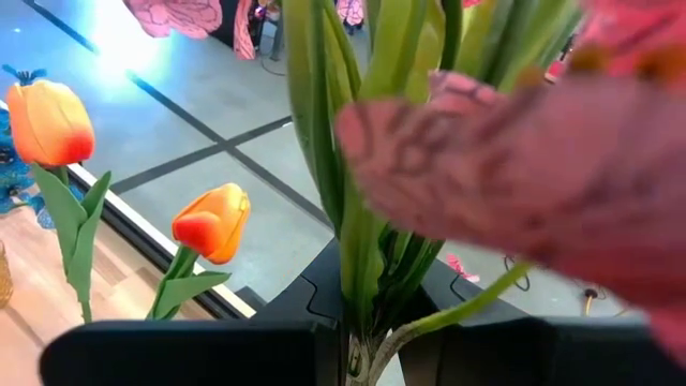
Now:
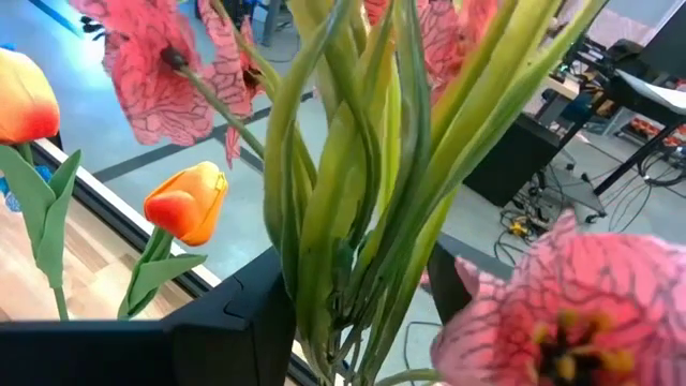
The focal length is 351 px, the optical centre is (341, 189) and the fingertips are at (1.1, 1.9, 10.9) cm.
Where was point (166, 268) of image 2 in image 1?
[190, 285]
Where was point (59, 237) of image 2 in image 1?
[89, 253]
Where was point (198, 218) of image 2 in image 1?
[224, 237]
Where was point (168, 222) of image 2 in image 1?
[195, 241]
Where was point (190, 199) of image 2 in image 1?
[216, 220]
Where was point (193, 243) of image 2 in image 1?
[218, 262]
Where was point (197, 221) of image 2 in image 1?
[223, 240]
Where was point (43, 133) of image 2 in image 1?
[79, 157]
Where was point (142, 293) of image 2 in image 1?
[166, 309]
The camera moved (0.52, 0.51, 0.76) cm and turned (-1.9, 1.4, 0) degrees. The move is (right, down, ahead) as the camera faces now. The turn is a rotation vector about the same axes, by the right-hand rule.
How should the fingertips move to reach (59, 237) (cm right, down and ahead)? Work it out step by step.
Same point in image 1: (89, 253)
Lens distortion: small
Corrected for the turn = (89, 253) rotated by (1.9, -1.4, 0) degrees = (77, 242)
Disparity in x = 77 − 59 = 18 px
Pixels from centre = 77 − 341 = -264 px
Depth = (focal length × move right − pixels from centre × move ahead) ÷ disparity = (351 × 0.52 − (-264) × 0.76) ÷ 18 = (182.52 − (-200.64)) ÷ 18 = 383.16 ÷ 18 = 21.3 cm
Right of the camera ≈ -17.4 cm
Down from the camera ≈ 3.0 cm
Offset = (right, down, depth) − fingertips = (-17.4, 3.0, 21.3) − (1.1, 1.9, 10.9) = (-18.5, 1.1, 10.4) cm
Would closing now pinch that exact spot? no
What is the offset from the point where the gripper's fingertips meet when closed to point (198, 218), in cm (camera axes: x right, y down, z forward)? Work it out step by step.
Same point in image 1: (224, 237)
Lens distortion: small
Corrected for the turn = (224, 237) rotated by (1.9, -1.4, 0) degrees = (215, 226)
Disparity in x = 215 − 198 = 17 px
Pixels from centre = 215 − 341 = -126 px
Depth = (focal length × move right − pixels from centre × move ahead) ÷ disparity = (351 × 0.52 − (-126) × 0.76) ÷ 17 = (182.52 − (-95.76)) ÷ 17 = 278.28 ÷ 17 = 16.4 cm
Right of the camera = (x − centre x) × depth ÷ focal length = (198 − 341) × 16.4 ÷ 351 = -6.7 cm
Down from the camera = (y − centre y) × depth ÷ focal length = (218 − 189) × 16.4 ÷ 351 = 1.4 cm
Offset = (right, down, depth) − fingertips = (-6.7, 1.4, 16.4) − (1.1, 1.9, 10.9) = (-7.8, -0.5, 5.5) cm
Would closing now pinch that exact spot? no
